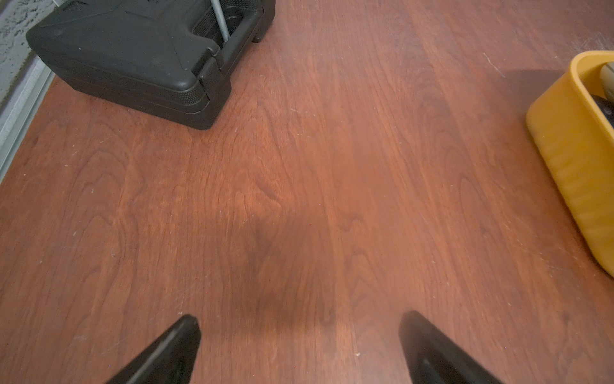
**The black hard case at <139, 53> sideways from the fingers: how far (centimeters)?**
15.9 cm to the left.

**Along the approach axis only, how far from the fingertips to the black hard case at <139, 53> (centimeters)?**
Still 18.4 cm.

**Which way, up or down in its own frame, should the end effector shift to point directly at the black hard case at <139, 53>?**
Move up.

